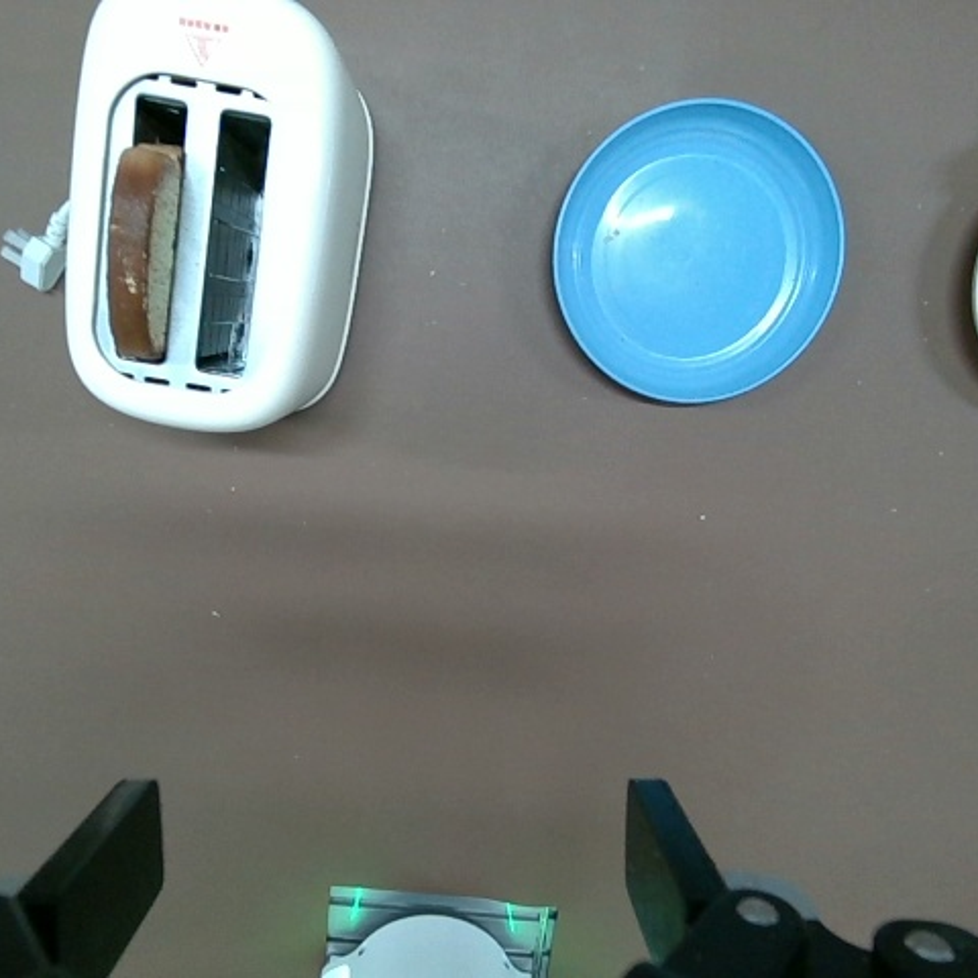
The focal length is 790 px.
Q: Where is the toaster at (x=239, y=82) left-right relative to the gripper fingers, and how far in mm? Roughly is fine.
A: 91 left
Q: The toaster at (x=239, y=82) - up or down from the gripper's centerline in the wrist image?
A: up
Q: In the direction the gripper is pointing, how far off is the toaster at (x=239, y=82) in mm? Roughly is fine. Digits only.
A: 239
